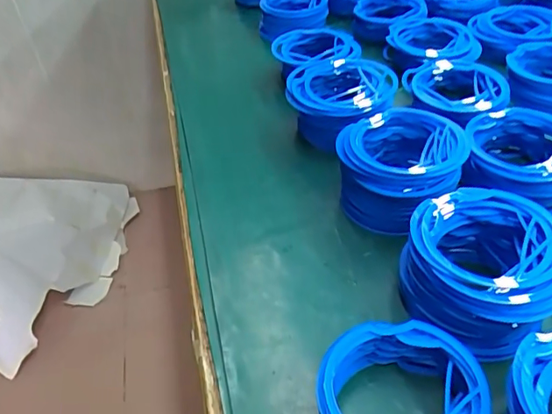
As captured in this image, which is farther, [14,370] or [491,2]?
[14,370]

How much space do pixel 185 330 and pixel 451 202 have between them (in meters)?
0.97

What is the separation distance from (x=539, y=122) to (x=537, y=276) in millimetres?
217

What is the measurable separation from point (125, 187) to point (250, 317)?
4.277 feet

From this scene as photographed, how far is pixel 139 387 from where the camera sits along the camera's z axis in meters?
1.21

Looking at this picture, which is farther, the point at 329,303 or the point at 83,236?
the point at 83,236

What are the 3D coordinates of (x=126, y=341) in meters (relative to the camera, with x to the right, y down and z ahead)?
(-0.374, 0.337, 1.307)

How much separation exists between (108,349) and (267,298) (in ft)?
3.32

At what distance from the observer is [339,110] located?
52.9 cm

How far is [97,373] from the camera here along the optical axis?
4.066 feet

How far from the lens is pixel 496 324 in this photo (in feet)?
1.12

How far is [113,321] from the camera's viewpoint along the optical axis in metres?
1.35

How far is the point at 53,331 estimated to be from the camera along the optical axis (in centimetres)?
129.5

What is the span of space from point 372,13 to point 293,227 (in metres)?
0.45

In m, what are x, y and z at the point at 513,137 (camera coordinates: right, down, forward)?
(0.231, -0.068, 0.506)

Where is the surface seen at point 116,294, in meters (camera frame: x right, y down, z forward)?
(-0.429, 0.235, 1.409)

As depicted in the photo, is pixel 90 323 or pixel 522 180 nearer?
pixel 522 180

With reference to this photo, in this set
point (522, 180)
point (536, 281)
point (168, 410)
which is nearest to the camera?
point (536, 281)

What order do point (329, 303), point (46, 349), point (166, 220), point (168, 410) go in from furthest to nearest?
1. point (166, 220)
2. point (46, 349)
3. point (168, 410)
4. point (329, 303)

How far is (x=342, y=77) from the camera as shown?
0.59 metres

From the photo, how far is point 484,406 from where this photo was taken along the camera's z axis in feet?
0.98

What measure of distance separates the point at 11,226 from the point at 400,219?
3.824 ft

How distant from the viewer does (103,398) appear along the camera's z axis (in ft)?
3.95
